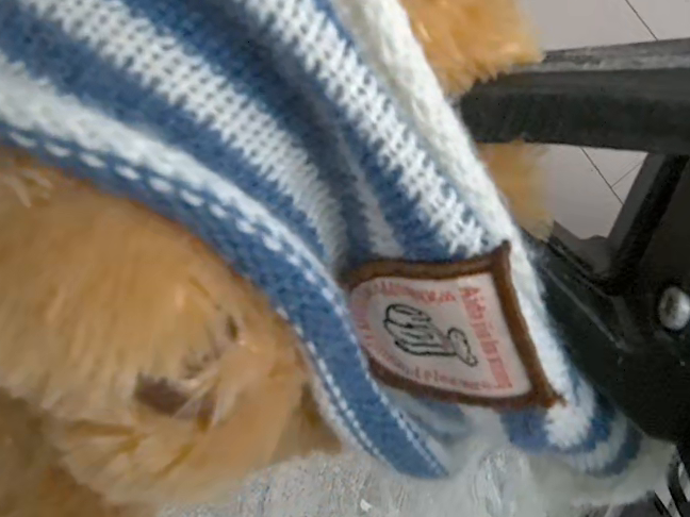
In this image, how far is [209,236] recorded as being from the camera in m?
0.096

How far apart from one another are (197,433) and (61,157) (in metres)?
0.039

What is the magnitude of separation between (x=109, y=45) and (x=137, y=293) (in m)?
0.028

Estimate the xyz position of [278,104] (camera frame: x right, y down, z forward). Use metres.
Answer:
(-0.009, -0.020, 0.100)

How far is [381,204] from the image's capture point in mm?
107

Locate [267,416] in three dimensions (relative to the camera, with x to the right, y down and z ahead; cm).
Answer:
(-1.1, 2.2, 11.1)

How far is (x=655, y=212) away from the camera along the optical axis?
5.56 inches

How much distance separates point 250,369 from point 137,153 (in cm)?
3.2

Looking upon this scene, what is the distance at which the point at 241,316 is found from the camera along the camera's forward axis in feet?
0.331

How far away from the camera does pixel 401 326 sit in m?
0.121

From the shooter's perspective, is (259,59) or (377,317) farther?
(377,317)

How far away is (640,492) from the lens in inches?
6.15

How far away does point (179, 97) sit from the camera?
0.093 meters

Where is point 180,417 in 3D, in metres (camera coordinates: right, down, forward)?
(-0.021, 0.019, 0.101)

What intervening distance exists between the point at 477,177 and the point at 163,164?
0.044 meters

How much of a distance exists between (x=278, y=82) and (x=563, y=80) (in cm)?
4.9

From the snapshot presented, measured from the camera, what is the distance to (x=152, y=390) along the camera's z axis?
9.7cm

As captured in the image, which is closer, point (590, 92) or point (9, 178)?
point (9, 178)

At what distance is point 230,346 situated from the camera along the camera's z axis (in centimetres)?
10.0

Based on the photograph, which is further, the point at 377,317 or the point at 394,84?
the point at 377,317

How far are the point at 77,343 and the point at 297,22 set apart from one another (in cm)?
4.5
